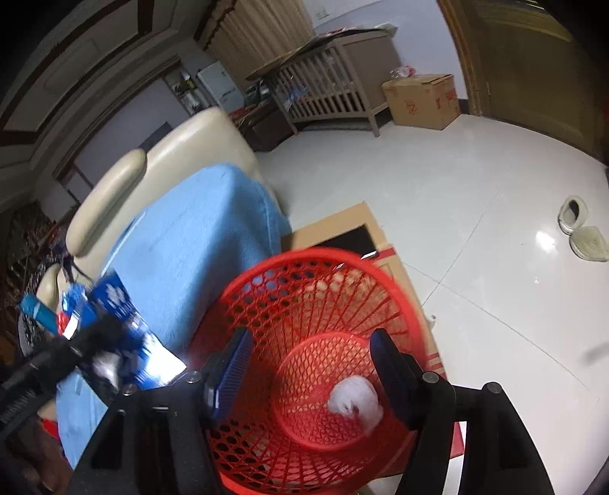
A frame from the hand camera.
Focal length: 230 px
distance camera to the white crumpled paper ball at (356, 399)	0.199 m
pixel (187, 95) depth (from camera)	3.223 m
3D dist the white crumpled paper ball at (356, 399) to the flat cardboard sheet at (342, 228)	0.305 m
